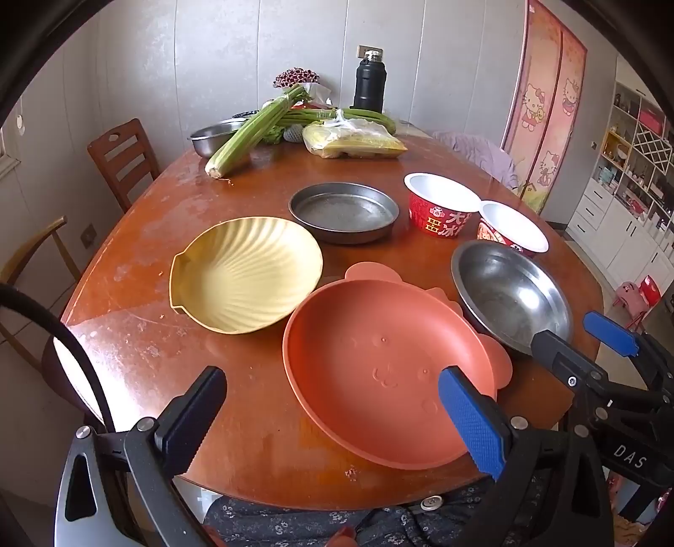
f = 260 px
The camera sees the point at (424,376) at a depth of 179 mm.
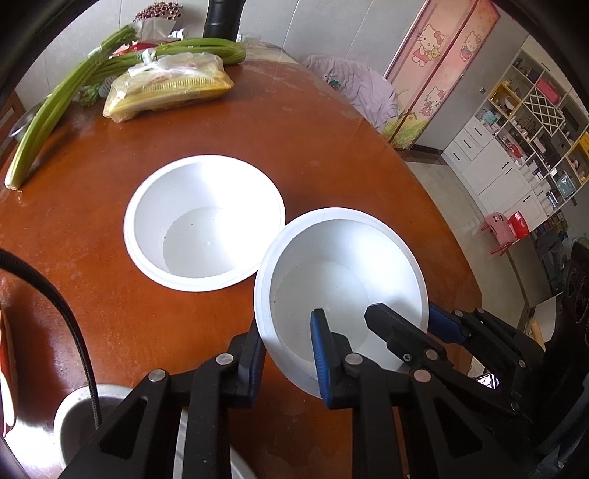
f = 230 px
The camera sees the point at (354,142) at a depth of 321 mm.
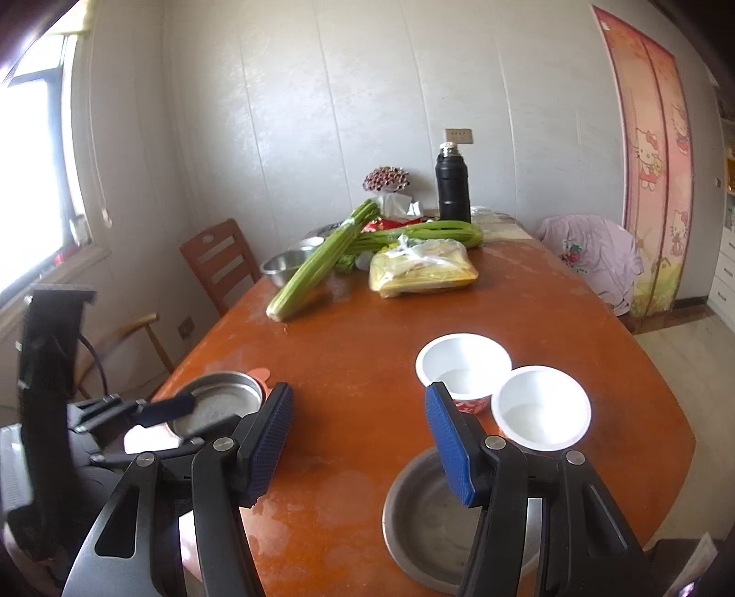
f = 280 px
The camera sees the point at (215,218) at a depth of 1324 mm.
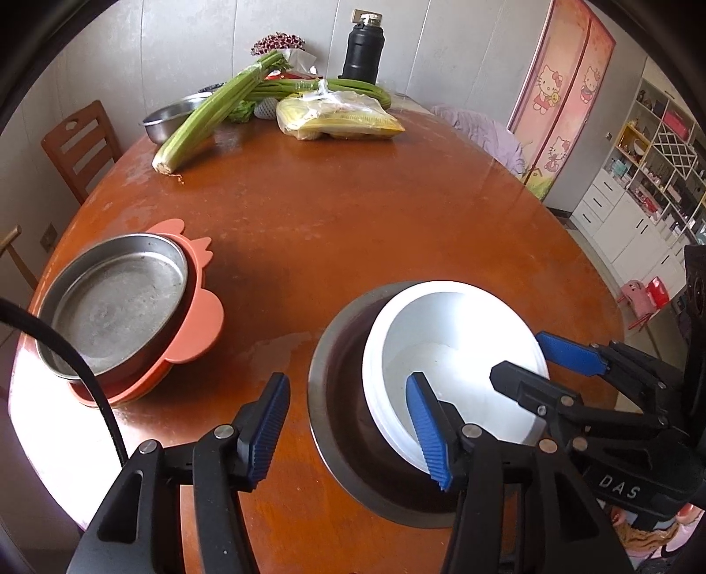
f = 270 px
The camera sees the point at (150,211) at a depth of 247 mm.
